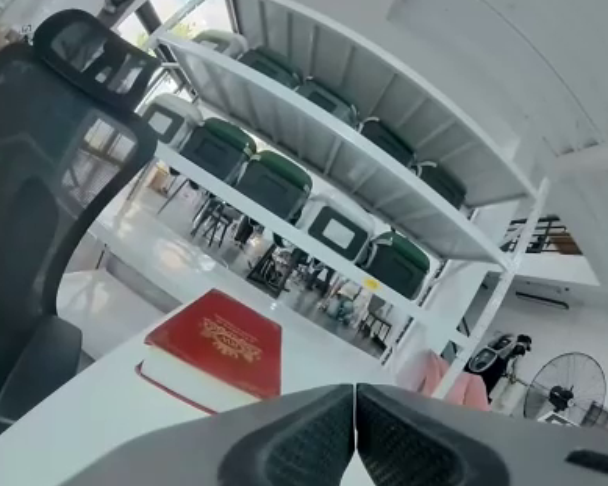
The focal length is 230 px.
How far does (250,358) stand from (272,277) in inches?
132.46

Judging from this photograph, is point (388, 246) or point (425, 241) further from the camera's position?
point (425, 241)

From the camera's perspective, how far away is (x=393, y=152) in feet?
3.294

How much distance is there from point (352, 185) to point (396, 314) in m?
3.002

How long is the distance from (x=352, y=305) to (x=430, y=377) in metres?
2.974

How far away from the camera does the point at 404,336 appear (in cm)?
145.6

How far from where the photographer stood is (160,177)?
5.270 m

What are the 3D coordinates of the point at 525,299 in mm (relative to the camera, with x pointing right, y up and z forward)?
(4544, -1080, 3466)

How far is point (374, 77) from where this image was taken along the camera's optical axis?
3.454ft

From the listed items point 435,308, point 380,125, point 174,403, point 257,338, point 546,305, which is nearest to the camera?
point 174,403

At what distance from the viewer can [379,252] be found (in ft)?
3.272

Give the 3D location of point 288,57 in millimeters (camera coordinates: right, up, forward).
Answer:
(-136, 1119, 1276)

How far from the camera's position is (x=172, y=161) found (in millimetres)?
855

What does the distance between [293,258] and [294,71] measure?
271.1cm

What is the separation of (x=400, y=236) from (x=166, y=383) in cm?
100.7

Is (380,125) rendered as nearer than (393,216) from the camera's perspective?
Yes

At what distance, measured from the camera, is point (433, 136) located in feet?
3.764

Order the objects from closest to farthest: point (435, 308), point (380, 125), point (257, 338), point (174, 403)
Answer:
point (174, 403) → point (257, 338) → point (380, 125) → point (435, 308)

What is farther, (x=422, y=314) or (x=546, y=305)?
(x=546, y=305)

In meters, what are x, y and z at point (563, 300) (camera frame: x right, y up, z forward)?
(4.736, -0.958, 2.675)

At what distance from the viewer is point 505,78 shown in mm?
1289

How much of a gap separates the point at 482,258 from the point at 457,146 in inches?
25.01

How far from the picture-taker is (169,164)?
85.9 centimetres
